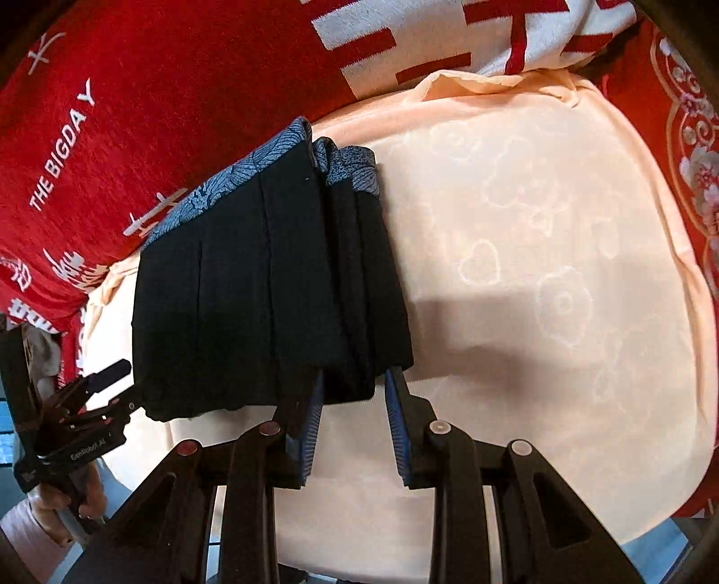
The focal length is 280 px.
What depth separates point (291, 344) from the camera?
0.15m

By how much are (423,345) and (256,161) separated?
0.605ft

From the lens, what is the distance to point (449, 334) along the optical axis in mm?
175

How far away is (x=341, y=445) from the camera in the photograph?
0.627 feet

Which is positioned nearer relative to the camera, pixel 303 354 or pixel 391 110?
pixel 303 354

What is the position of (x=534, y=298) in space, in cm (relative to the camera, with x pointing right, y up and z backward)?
(11.8, 0.4, -15.5)

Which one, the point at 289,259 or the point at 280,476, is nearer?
the point at 280,476

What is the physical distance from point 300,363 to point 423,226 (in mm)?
130

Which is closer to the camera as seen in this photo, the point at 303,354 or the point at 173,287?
the point at 303,354

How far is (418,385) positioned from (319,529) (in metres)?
0.17

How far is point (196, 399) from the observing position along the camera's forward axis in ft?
0.59

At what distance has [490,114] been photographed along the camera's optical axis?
18.4 centimetres

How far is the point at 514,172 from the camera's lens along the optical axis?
0.17 metres

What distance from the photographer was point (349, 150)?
182 mm

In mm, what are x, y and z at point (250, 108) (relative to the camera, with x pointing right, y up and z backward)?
(-96, 180, -194)

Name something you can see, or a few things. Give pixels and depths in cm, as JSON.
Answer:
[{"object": "peach cloth", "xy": [539, 270], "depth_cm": 15.6}, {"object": "pants", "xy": [269, 292], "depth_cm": 16.4}]

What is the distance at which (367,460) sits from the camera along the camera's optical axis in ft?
0.59

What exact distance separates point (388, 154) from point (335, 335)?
0.559ft
